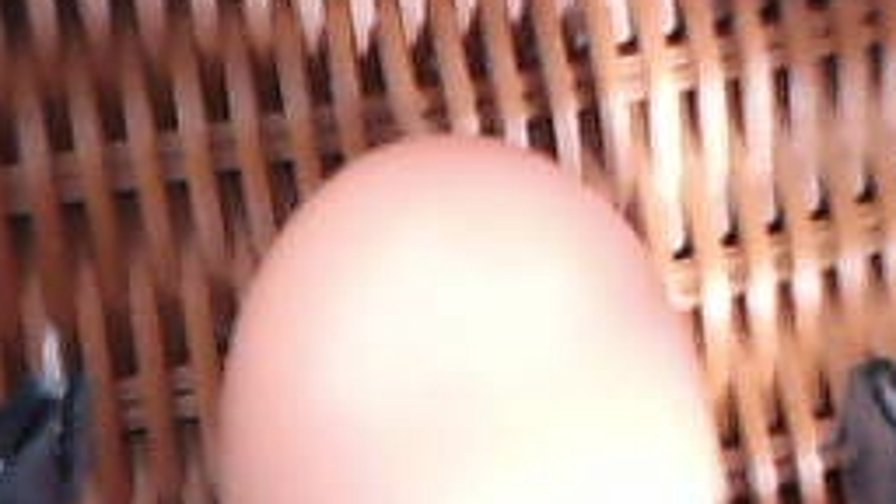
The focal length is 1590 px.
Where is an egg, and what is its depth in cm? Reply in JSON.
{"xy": [474, 481], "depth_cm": 12.4}
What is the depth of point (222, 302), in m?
0.163
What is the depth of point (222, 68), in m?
0.161
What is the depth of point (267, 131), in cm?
16.1
